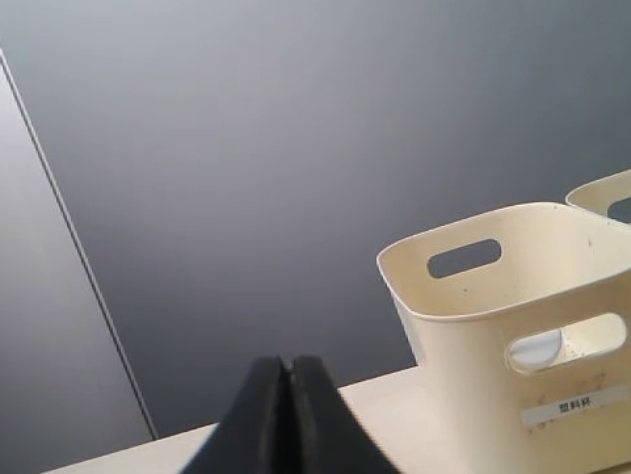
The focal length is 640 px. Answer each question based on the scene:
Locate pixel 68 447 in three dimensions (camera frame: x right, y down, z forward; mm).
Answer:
(-394, 335, 1020)

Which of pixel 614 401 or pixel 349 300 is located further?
pixel 349 300

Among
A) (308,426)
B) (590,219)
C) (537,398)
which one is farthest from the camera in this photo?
(590,219)

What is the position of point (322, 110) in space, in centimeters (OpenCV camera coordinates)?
(0.9, -17.3, 88.6)

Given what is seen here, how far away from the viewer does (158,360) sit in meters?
0.975

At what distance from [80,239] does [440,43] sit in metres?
0.572

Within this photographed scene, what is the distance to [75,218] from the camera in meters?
0.920

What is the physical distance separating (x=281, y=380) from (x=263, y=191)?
81.6 centimetres

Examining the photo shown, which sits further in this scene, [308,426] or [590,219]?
[590,219]

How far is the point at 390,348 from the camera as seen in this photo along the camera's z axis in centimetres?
98.3

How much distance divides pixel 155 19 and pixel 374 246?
0.434m

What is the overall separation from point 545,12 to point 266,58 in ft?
1.203

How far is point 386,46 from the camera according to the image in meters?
0.868

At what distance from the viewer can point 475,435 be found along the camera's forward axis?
0.512m

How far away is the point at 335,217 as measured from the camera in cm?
92.6

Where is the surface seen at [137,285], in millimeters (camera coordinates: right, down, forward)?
(-265, 72, 945)

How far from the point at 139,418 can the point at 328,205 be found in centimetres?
44.6

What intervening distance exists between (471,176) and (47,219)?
61.2cm

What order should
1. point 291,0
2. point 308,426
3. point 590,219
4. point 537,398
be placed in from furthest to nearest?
1. point 291,0
2. point 590,219
3. point 537,398
4. point 308,426

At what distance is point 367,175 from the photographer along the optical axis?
0.912 metres

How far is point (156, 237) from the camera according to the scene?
92.7 centimetres

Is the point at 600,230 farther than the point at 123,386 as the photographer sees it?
No

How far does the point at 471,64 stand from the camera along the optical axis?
2.885 feet
